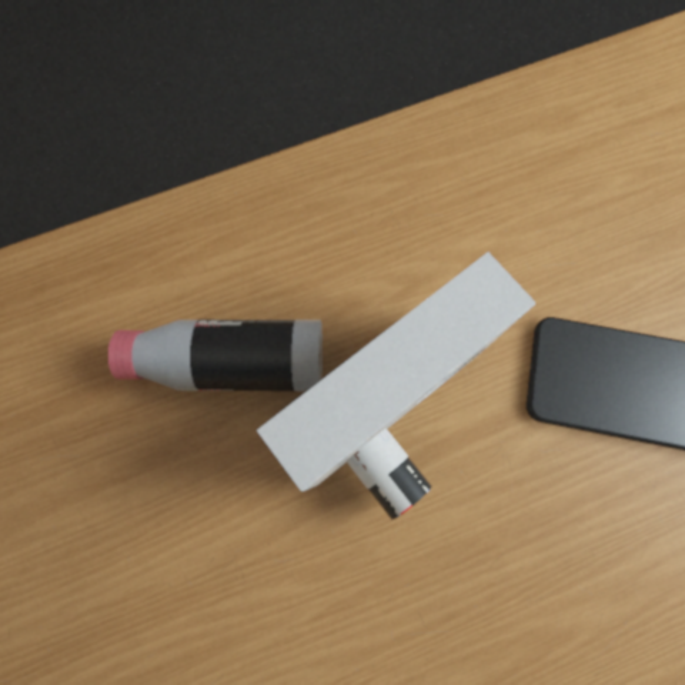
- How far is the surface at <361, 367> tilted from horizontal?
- about 0°
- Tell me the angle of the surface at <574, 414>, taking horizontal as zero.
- about 0°
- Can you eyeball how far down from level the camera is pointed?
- about 76°
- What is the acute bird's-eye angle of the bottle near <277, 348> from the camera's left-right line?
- about 0°
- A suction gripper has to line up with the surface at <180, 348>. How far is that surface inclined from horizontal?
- about 4°
